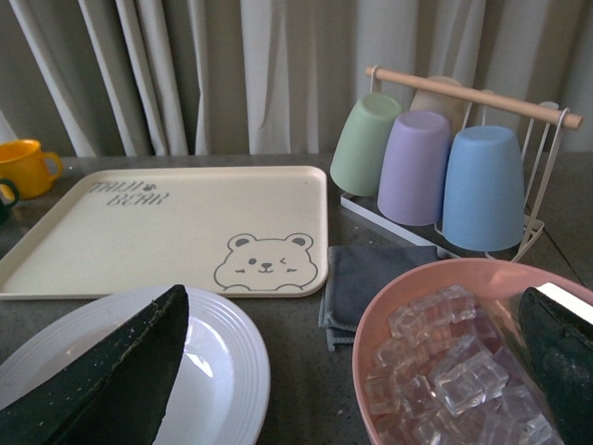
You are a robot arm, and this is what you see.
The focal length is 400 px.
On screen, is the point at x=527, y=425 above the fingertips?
No.
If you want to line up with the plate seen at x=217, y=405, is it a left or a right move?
It's left for the plate seen at x=217, y=405.
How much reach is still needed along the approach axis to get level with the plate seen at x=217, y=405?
11.4 cm from the fingertips.
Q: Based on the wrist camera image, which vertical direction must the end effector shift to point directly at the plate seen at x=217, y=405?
Down, as the camera sees it.
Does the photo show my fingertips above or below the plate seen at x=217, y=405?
The fingertips appear above the plate seen at x=217, y=405 in the photo.
